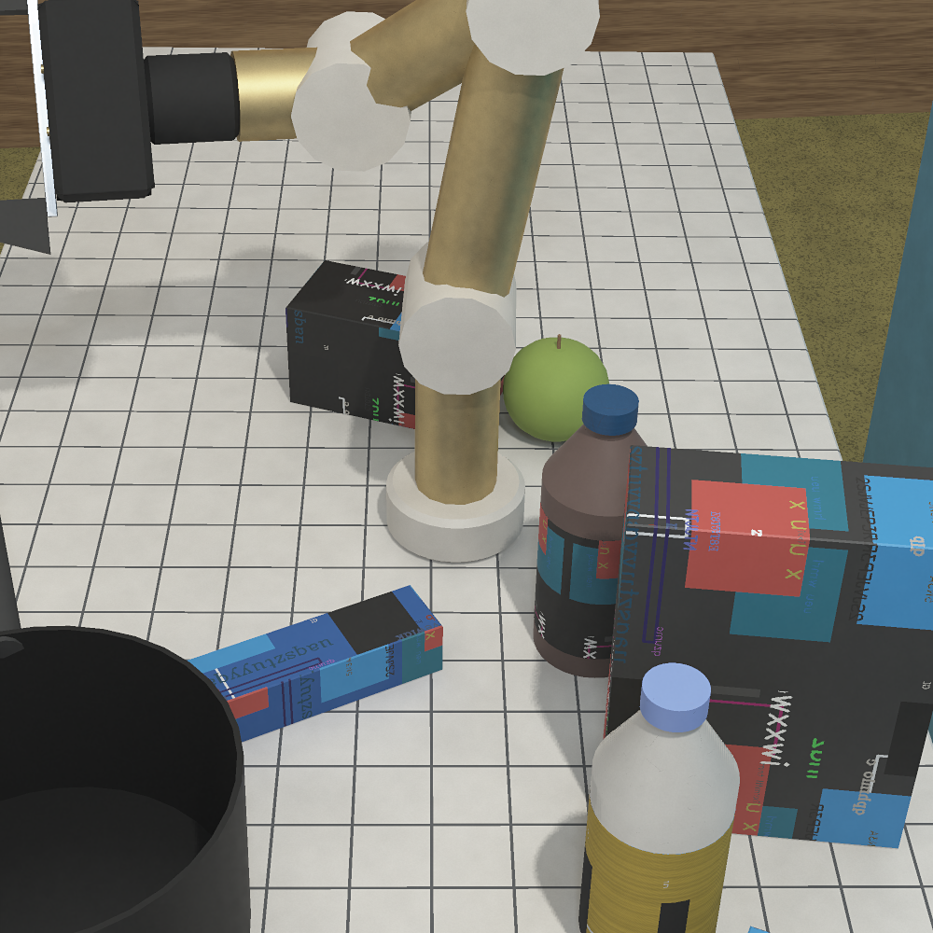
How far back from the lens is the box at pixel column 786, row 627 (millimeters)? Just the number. 834
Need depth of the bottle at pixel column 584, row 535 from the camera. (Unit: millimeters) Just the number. 955
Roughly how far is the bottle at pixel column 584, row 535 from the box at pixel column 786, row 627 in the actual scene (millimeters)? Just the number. 155
